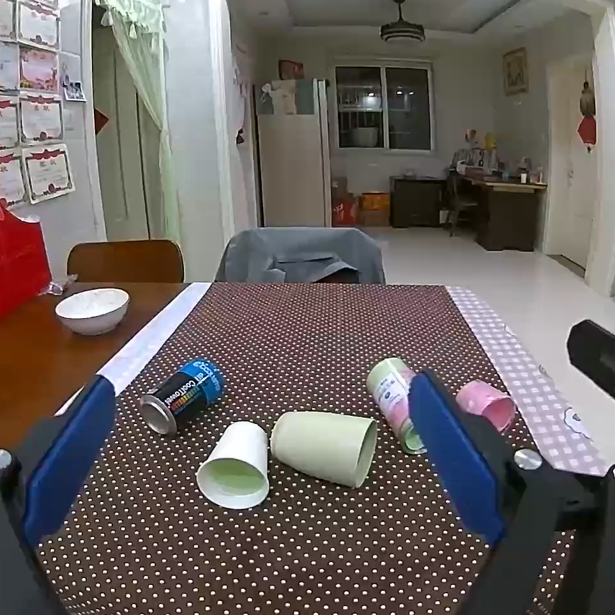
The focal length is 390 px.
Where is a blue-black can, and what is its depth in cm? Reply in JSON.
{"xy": [184, 395], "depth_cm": 48.6}
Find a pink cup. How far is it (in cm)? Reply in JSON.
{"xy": [486, 405], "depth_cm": 40.1}
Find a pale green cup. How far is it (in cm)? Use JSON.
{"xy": [324, 447], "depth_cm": 37.3}
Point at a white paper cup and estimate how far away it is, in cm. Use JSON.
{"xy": [234, 466], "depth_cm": 38.3}
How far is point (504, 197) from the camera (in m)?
3.485
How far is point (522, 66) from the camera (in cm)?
340.5
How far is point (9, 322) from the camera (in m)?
0.852
